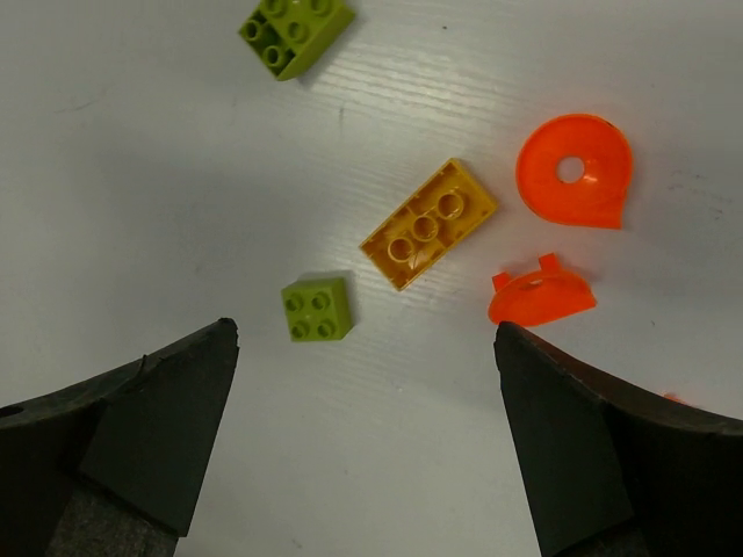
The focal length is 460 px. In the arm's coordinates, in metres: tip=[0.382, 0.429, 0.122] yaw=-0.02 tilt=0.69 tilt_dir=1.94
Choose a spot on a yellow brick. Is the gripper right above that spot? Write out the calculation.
Yellow brick: pixel (426, 224)
Spot straight below the gripper: (423, 272)
Error right in the image ~ 0.001 m
Error up in the image ~ 0.024 m
Image right, in the arm's axes = (cos(yaw), sin(yaw)) = (cos(-0.02), sin(-0.02)) = (1.000, -0.020)
Image up, in the arm's axes = (-sin(yaw), cos(yaw)) = (0.020, 1.000)
Move = error right * image right + error up * image up = 0.001 * (1.000, -0.020) + 0.024 * (0.020, 1.000) = (0.001, 0.024) m
Target = tip + move = (0.382, 0.429) + (0.001, 0.024) = (0.383, 0.453) m
Distance to move = sqrt(0.001**2 + 0.024**2) = 0.024 m
Lined up (within 0.02 m)? 0.024 >= 0.02, so no
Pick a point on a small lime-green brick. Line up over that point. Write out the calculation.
Small lime-green brick: pixel (318, 308)
Spot straight below the gripper: (423, 272)
Error right in the image ~ -0.058 m
Error up in the image ~ -0.023 m
Image right, in the arm's axes = (cos(yaw), sin(yaw)) = (cos(-0.02), sin(-0.02)) = (1.000, -0.020)
Image up, in the arm's axes = (-sin(yaw), cos(yaw)) = (0.020, 1.000)
Move = error right * image right + error up * image up = -0.058 * (1.000, -0.020) + (-0.023) * (0.020, 1.000) = (-0.058, -0.022) m
Target = tip + move = (0.382, 0.429) + (-0.058, -0.022) = (0.324, 0.407) m
Distance to move = sqrt((-0.058)**2 + (-0.022)**2) = 0.062 m
Lined up already (within 0.02 m)? 0.062 >= 0.02, so no
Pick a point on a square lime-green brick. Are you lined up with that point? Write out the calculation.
Square lime-green brick: pixel (298, 31)
Spot straight below the gripper: (423, 272)
Error right in the image ~ -0.061 m
Error up in the image ~ 0.114 m
Image right, in the arm's axes = (cos(yaw), sin(yaw)) = (cos(-0.02), sin(-0.02)) = (1.000, -0.020)
Image up, in the arm's axes = (-sin(yaw), cos(yaw)) = (0.020, 1.000)
Move = error right * image right + error up * image up = -0.061 * (1.000, -0.020) + 0.114 * (0.020, 1.000) = (-0.059, 0.115) m
Target = tip + move = (0.382, 0.429) + (-0.059, 0.115) = (0.323, 0.544) m
Distance to move = sqrt((-0.059)**2 + 0.115**2) = 0.129 m
Lined up (within 0.02 m)? 0.129 >= 0.02, so no
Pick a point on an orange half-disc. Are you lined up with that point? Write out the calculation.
Orange half-disc: pixel (541, 297)
Spot straight below the gripper: (423, 272)
Error right in the image ~ 0.057 m
Error up in the image ~ -0.011 m
Image right, in the arm's axes = (cos(yaw), sin(yaw)) = (cos(-0.02), sin(-0.02)) = (1.000, -0.020)
Image up, in the arm's axes = (-sin(yaw), cos(yaw)) = (0.020, 1.000)
Move = error right * image right + error up * image up = 0.057 * (1.000, -0.020) + (-0.011) * (0.020, 1.000) = (0.057, -0.012) m
Target = tip + move = (0.382, 0.429) + (0.057, -0.012) = (0.439, 0.417) m
Distance to move = sqrt(0.057**2 + (-0.012)**2) = 0.058 m
Lined up (within 0.02 m)? 0.058 >= 0.02, so no
